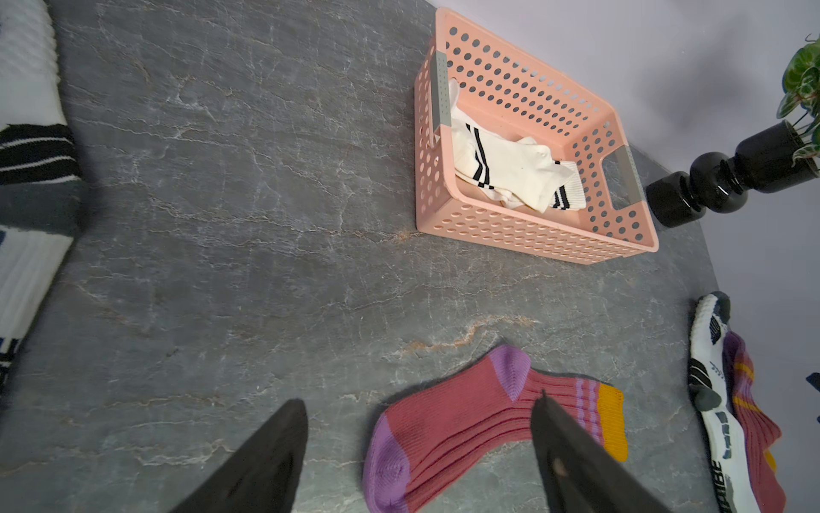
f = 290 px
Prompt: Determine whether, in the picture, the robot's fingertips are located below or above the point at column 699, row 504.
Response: above

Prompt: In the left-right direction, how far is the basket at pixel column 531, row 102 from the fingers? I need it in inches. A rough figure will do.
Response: 6 in to the right

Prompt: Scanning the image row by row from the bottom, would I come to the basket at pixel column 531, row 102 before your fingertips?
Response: no

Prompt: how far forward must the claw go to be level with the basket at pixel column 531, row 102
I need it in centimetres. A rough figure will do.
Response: 38 cm

